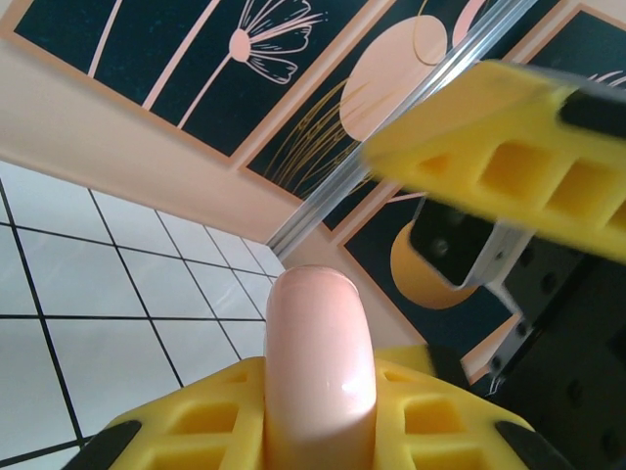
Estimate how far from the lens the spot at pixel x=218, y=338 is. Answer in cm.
43.6 cm
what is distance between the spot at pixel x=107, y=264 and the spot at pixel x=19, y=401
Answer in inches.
6.8 in
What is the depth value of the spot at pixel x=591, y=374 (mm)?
107 mm
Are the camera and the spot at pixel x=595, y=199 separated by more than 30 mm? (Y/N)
Y
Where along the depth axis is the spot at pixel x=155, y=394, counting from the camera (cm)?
31.3 cm
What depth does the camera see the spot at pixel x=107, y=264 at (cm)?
38.8 cm
